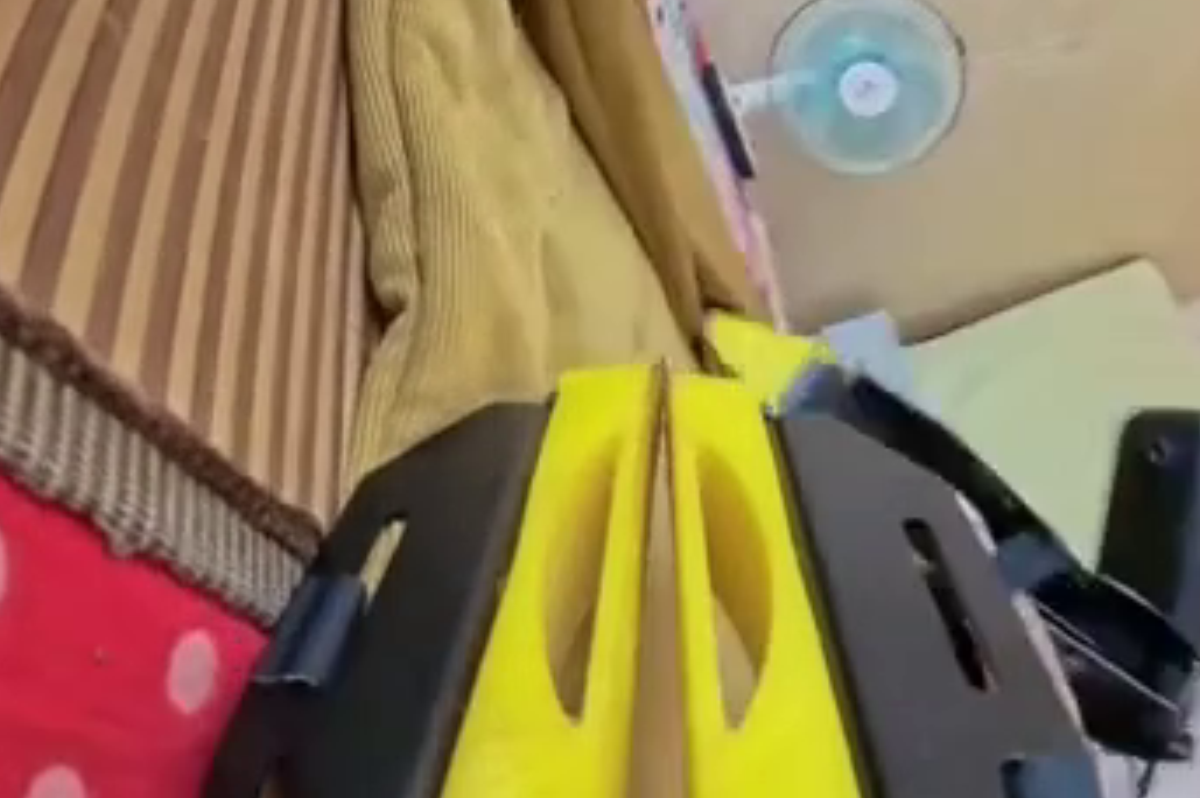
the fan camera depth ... 189 cm
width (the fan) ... 38 cm
